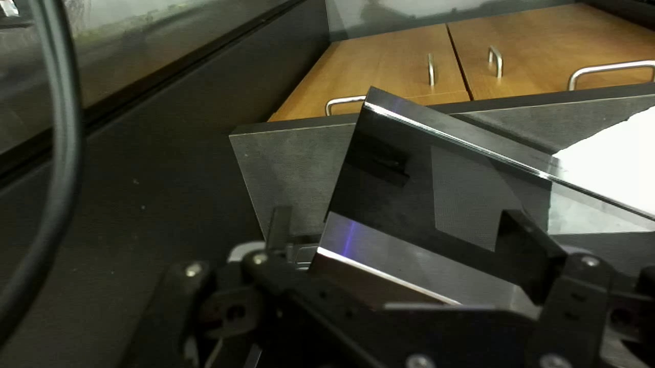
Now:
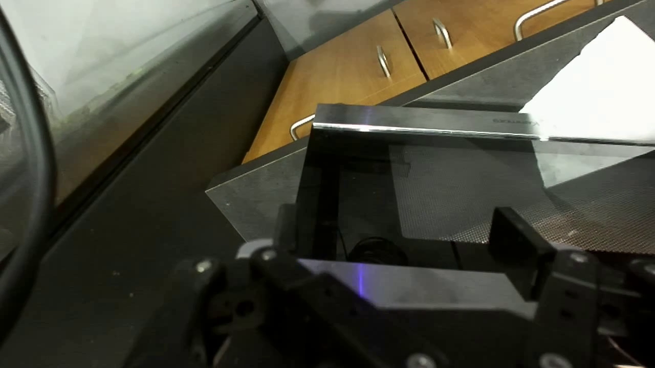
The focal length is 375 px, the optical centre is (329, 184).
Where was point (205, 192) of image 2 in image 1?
[229, 136]
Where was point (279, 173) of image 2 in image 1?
[306, 141]
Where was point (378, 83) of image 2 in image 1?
[420, 88]
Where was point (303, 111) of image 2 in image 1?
[337, 92]
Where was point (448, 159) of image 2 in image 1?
[482, 175]
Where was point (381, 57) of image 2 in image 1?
[431, 65]
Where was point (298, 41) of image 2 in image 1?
[345, 25]
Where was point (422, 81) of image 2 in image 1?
[466, 99]
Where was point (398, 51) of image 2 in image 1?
[447, 65]
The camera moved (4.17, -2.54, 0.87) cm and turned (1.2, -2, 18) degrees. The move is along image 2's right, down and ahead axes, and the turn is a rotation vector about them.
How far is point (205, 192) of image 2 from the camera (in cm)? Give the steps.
Same point in image 1: (229, 136)
Lens distortion: small
Corrected for the turn = (229, 136) rotated by (-1.2, 2, -18) degrees = (234, 175)
Parallax in x = 234 - 205 = 29 px
Pixels from centre = 234 - 329 = -95 px
Depth = (focal length * move right - pixels from centre * move ahead) / parallax = (375 * 4.17 - (-95) * 0.87) / 29 = (1563.75 - (-82.65)) / 29 = 1646.4 / 29 = 56.8 cm
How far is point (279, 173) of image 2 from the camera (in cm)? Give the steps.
Same point in image 1: (306, 141)
Lens distortion: small
Corrected for the turn = (306, 141) rotated by (-1.2, 2, -18) degrees = (308, 156)
Parallax in x = 308 - 279 = 29 px
Pixels from centre = 308 - 329 = -21 px
Depth = (focal length * move right - pixels from centre * move ahead) / parallax = (375 * 4.17 - (-21) * 0.87) / 29 = (1563.75 - (-18.27)) / 29 = 1582.02 / 29 = 54.6 cm
